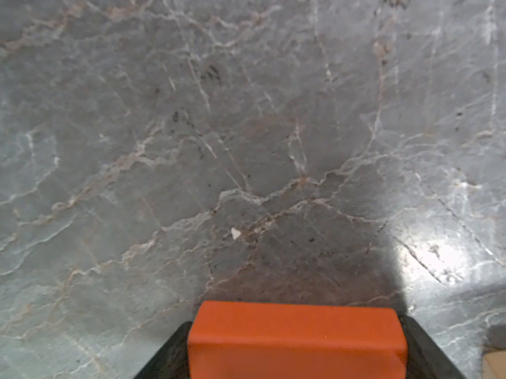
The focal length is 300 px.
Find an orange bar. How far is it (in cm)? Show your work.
Location: (284, 365)
Edge pixels: (189, 360), (405, 369)
Size in pixels = sqrt((405 - 189)^2 + (369 - 360)^2) = 216 px
Physical size: about 5.9 cm
Depth = focal length * physical size / size in pixels = 300 * 5.9 / 216 = 8.2 cm
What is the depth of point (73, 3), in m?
0.071
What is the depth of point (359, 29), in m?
0.072
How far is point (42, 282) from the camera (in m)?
0.093
